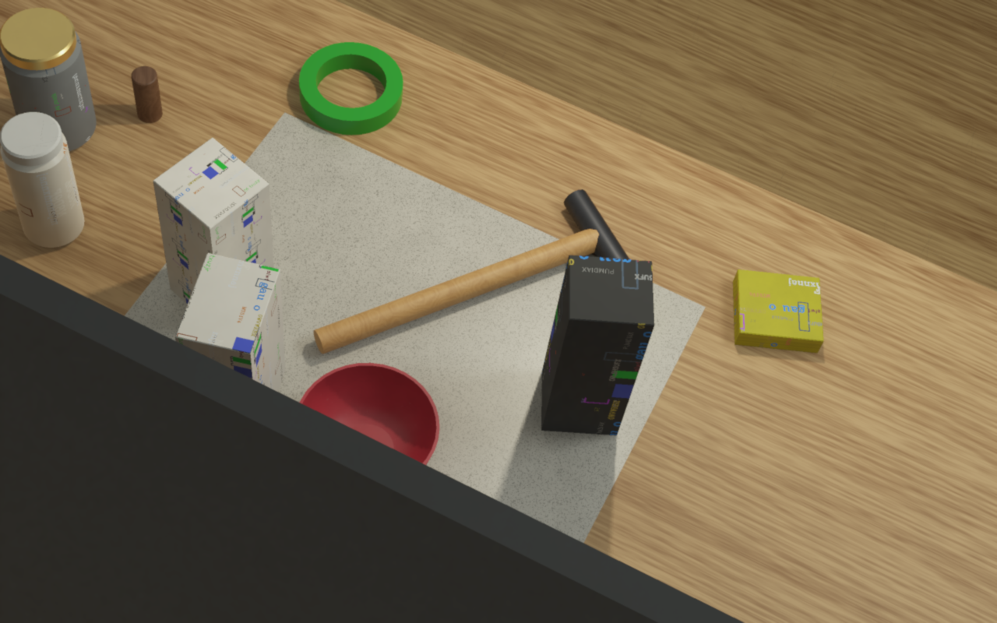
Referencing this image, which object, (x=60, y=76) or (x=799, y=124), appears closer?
(x=60, y=76)

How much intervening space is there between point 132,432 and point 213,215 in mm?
509

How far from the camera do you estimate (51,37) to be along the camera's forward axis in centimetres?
146.2

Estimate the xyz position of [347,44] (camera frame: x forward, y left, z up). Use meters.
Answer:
(1.652, 0.165, 0.293)

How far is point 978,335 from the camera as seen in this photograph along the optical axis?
1.55 metres

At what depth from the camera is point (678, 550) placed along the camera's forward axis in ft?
4.55

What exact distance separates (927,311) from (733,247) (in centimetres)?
21.0

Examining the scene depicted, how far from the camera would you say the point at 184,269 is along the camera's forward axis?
1426 millimetres

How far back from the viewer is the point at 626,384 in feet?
4.47

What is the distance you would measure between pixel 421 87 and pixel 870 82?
3.903 ft

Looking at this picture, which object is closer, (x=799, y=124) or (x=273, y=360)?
(x=273, y=360)

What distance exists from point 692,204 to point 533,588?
0.91 meters

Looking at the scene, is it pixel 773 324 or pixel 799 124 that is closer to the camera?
pixel 773 324

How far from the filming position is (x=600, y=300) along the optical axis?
4.220 feet

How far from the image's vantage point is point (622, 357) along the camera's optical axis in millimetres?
1323

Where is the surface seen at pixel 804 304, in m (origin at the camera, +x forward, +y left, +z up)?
(1.521, -0.310, 0.007)

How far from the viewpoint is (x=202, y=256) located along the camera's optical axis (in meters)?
1.37

